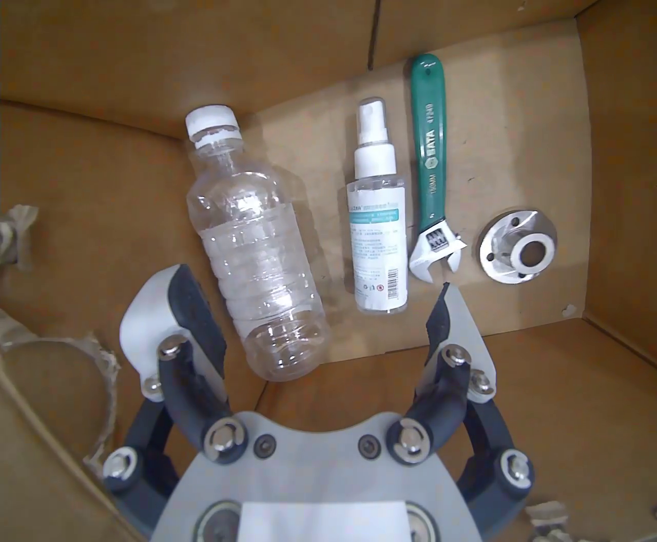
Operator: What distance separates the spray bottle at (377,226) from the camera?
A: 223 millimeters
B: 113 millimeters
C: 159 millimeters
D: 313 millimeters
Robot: C: 159 millimeters
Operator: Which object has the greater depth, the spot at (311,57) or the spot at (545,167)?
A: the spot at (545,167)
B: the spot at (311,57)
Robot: A: the spot at (545,167)
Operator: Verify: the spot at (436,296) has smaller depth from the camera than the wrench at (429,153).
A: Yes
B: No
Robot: B: No
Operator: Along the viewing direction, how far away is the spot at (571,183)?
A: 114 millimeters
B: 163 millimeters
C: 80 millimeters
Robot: B: 163 millimeters
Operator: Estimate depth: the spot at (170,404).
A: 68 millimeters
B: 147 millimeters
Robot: A: 68 millimeters
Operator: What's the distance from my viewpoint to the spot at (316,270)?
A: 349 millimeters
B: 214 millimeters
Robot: B: 214 millimeters
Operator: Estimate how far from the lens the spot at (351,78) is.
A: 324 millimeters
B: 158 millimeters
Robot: B: 158 millimeters
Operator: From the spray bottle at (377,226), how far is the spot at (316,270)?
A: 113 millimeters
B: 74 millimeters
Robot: B: 74 millimeters
